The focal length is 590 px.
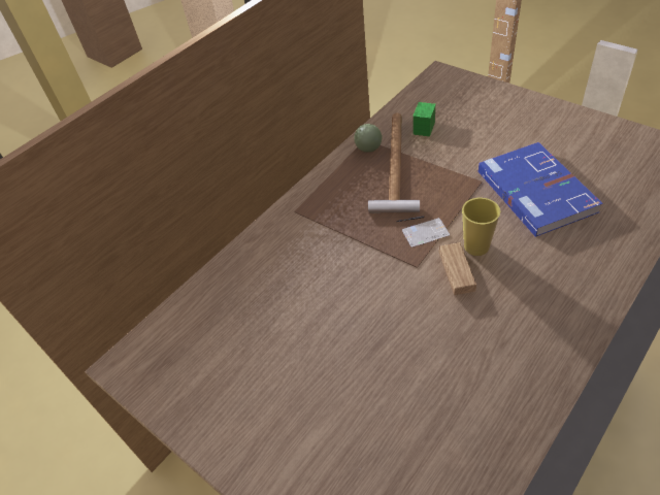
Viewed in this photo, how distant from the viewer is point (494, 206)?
1132 mm

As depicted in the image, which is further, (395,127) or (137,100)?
(395,127)

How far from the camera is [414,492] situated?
893mm

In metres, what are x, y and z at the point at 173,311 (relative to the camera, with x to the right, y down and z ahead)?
(-0.309, 0.128, 1.168)

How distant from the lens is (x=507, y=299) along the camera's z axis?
1.105 meters

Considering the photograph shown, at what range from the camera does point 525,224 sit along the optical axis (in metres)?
1.219

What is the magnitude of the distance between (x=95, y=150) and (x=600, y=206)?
1.055 m

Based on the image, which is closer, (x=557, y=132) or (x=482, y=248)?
(x=482, y=248)

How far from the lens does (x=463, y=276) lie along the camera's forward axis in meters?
1.122

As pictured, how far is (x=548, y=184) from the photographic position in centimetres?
125.6

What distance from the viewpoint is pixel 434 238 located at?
121.8 cm

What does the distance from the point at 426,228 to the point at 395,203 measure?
0.280 feet

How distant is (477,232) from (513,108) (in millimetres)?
514

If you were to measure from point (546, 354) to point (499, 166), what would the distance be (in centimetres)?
46.3

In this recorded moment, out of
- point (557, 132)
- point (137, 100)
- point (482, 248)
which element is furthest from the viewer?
point (557, 132)

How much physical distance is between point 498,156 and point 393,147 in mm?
240

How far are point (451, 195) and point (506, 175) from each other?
0.127 metres

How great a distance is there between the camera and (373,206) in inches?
49.92

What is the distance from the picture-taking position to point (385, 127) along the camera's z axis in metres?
1.485

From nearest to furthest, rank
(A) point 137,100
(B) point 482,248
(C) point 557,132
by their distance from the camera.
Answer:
(B) point 482,248, (A) point 137,100, (C) point 557,132

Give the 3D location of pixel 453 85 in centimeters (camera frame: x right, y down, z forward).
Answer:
(32.9, -43.3, 157.4)

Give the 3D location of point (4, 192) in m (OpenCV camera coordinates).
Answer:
(-0.606, -0.103, 1.098)

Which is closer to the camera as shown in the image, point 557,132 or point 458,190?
point 458,190
